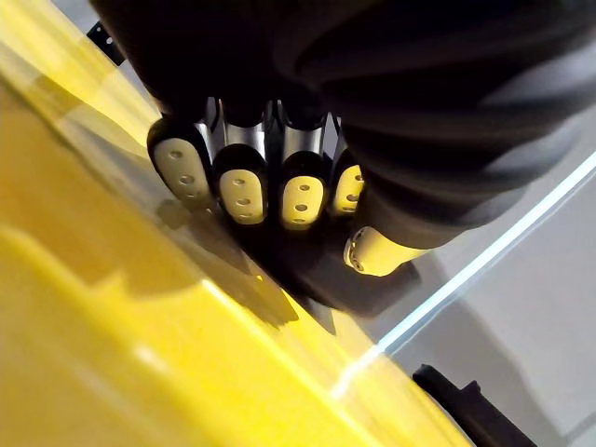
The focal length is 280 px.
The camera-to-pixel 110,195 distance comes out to 7.4 cm.
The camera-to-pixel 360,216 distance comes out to 9.5 cm.
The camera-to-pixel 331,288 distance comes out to 12.6 cm.
